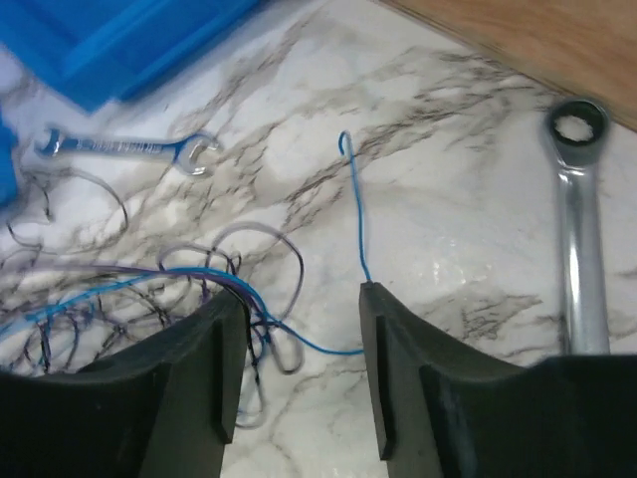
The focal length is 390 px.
[request] Would denying that the small silver spanner seen at (129, 147) is to the right of the larger ratchet wrench seen at (582, 229) be a mistake?
[reply] no
[request] Suppose the camera faces due south. Is the small silver spanner seen at (129, 147) on the east or west side of the larger ratchet wrench seen at (582, 229)?
[reply] east
[request] After a pan to centre the wooden board seen at (537, 40) that stops halfway, on which side of centre does the wooden board seen at (537, 40) remain, right or left?
[reply] right
